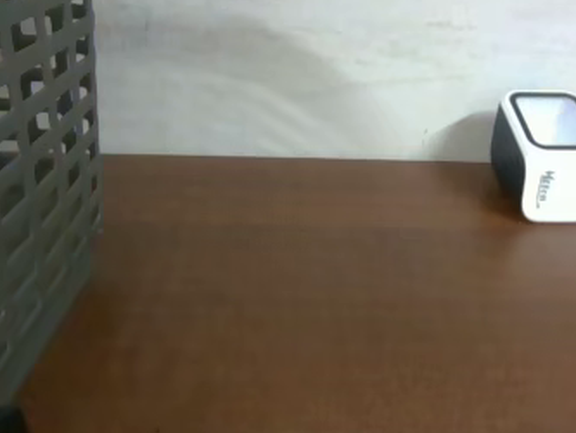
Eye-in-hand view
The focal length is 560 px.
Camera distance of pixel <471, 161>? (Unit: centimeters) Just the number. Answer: 63.0
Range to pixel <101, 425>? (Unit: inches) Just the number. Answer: 12.0
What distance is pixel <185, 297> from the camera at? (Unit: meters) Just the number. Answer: 0.406
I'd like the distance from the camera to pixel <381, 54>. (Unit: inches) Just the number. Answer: 22.8
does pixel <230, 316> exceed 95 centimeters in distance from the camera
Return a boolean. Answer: false
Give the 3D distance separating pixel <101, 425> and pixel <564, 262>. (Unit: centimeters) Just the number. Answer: 36.7
